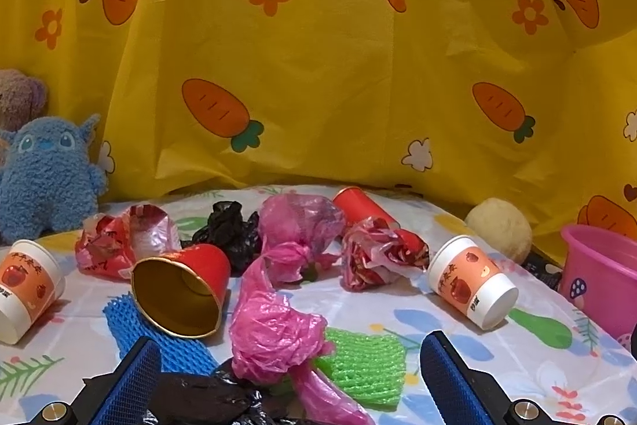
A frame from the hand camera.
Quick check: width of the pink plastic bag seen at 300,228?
8.7 centimeters

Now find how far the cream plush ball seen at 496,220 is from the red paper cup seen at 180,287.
53.4 centimeters

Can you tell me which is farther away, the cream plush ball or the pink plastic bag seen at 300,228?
the cream plush ball

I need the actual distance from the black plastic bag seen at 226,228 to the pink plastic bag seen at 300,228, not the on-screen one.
7.6 centimeters

